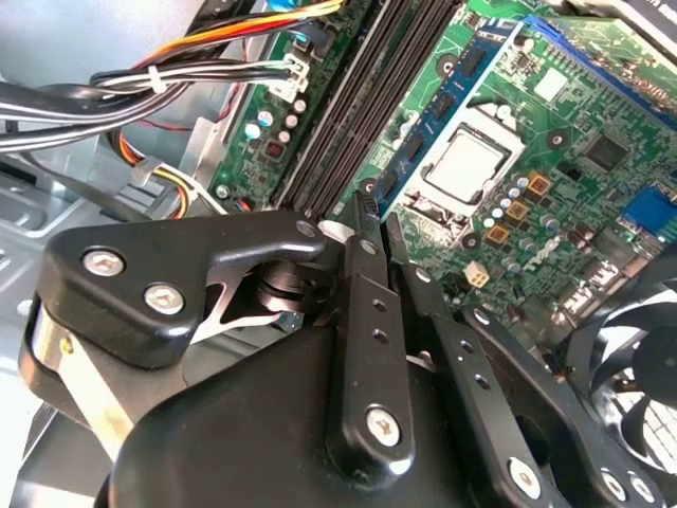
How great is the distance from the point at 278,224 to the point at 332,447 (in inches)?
2.48

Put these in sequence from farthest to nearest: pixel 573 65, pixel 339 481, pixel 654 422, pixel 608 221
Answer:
pixel 608 221 > pixel 573 65 > pixel 654 422 > pixel 339 481

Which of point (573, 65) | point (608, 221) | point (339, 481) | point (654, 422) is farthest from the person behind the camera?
point (608, 221)

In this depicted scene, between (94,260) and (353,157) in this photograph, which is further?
(353,157)

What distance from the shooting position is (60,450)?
190 millimetres

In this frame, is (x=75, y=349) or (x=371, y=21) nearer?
(x=75, y=349)

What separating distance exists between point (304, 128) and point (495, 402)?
173 mm

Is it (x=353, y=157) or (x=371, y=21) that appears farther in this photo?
(x=353, y=157)

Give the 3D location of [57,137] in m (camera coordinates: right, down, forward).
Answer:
(-0.104, -0.042, 0.154)

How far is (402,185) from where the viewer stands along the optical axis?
16.3 centimetres

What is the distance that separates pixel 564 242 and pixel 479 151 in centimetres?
9.1

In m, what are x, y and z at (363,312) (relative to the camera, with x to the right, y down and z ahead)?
(0.006, 0.014, 0.092)

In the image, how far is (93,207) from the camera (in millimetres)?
182

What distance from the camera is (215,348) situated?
11.81 inches

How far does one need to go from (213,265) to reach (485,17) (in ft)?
0.61

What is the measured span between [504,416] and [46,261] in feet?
0.28

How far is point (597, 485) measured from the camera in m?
0.08

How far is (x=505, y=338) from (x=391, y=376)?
5.4 centimetres

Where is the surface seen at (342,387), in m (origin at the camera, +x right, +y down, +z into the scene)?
(0.001, 0.023, 0.070)

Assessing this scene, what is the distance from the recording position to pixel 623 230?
0.26m

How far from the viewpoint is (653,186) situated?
0.792 feet

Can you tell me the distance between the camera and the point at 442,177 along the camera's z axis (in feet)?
0.77

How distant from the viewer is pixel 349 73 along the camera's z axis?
0.19 metres
